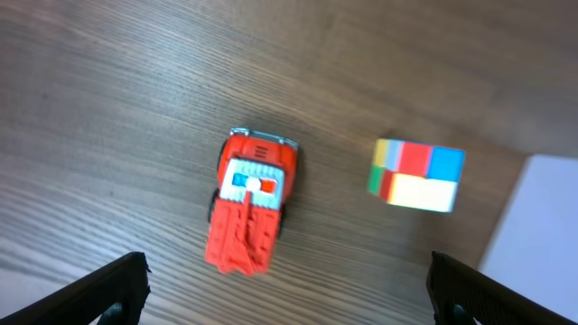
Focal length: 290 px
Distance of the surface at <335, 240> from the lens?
0.275 m
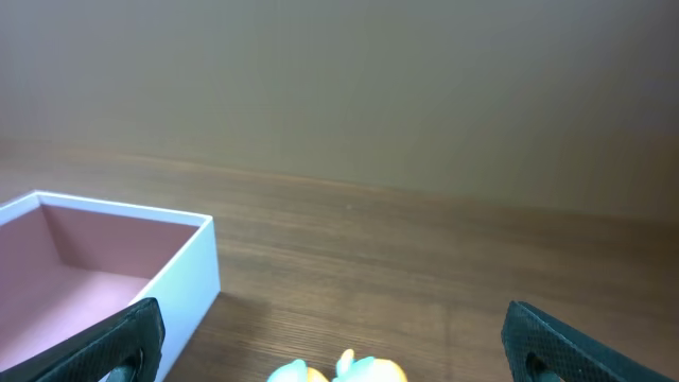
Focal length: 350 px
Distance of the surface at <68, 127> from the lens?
0.701 m
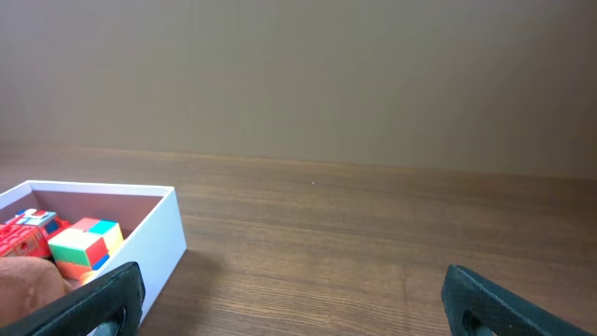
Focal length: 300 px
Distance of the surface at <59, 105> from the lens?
0.698 m
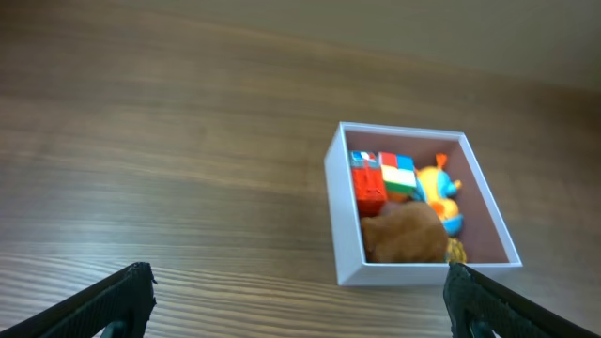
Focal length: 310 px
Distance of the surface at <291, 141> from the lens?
0.490 m
